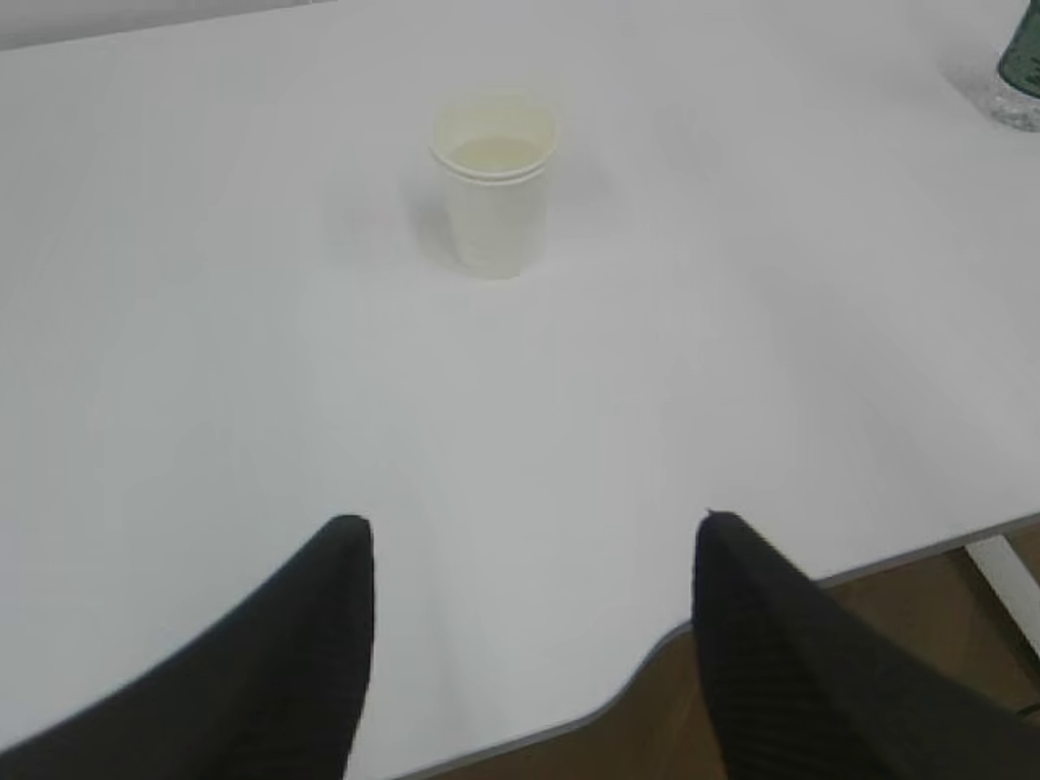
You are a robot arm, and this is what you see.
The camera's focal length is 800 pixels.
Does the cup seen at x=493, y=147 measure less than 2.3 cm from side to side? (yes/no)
No.
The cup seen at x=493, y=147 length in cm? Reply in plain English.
10.1 cm, roughly.
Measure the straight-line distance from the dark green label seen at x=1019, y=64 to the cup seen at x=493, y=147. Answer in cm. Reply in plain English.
Close to 36.1 cm.
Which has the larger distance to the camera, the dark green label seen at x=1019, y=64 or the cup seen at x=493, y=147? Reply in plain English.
The farther one is the dark green label.
